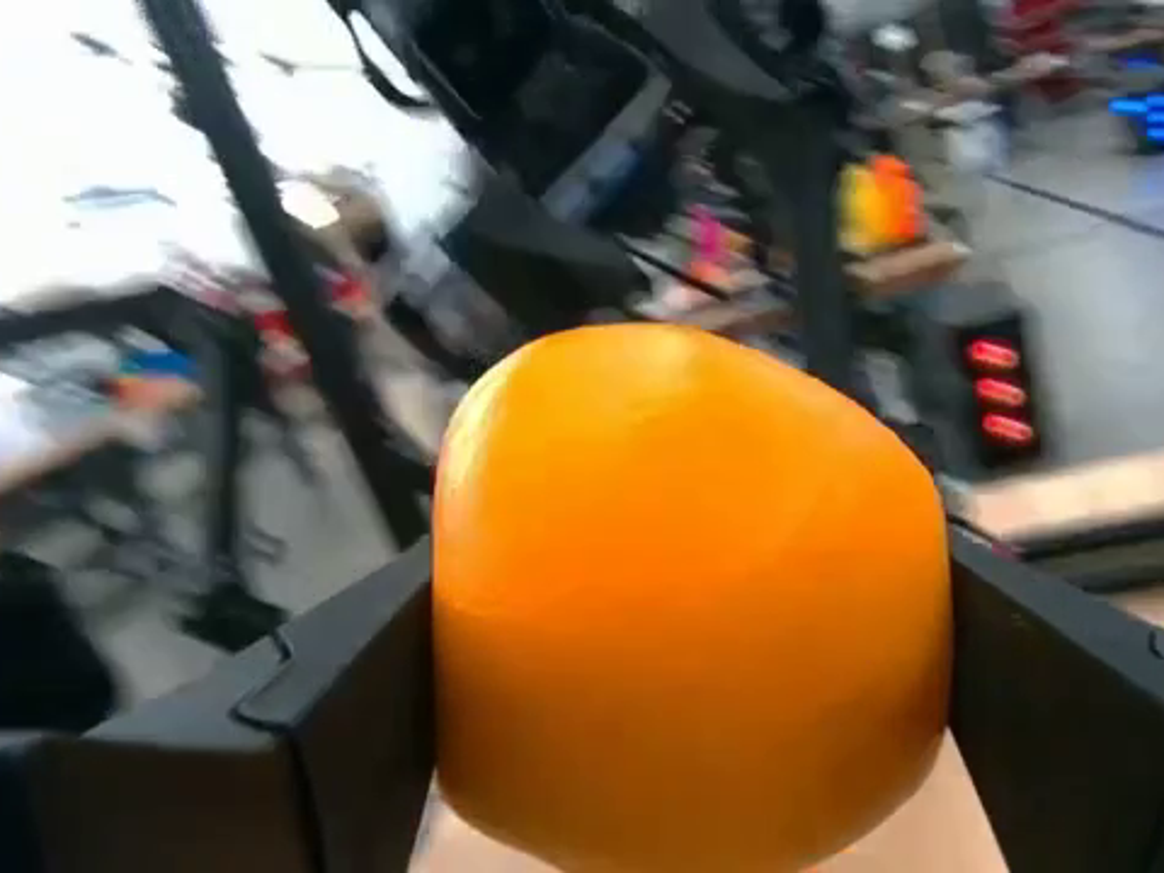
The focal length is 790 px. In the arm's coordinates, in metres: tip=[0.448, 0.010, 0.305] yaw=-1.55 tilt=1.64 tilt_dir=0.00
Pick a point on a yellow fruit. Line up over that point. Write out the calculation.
Yellow fruit: pixel (697, 592)
Spot straight below the gripper: (695, 564)
Offset right in the picture: about 0.000 m
Offset up in the picture: about -0.027 m
Picture right, in the arm's axes = (cos(yaw), sin(yaw)) = (cos(-1.55), sin(-1.55)) = (0.021, -1.000)
Picture up, in the arm's axes = (-sin(yaw), cos(yaw)) = (1.000, 0.021)
Move = offset right * picture right + offset up * picture up = 0.000 * (0.021, -1.000) + (-0.027) * (1.000, 0.021) = (-0.027, -0.001) m
Goal = tip + move = (0.448, 0.010) + (-0.027, -0.001) = (0.421, 0.009) m
Length of the move = sqrt((-0.027)^2 + (-0.001)^2) = 0.027 m
Lined up already (within 0.02 m)? 0.027 >= 0.02, so no
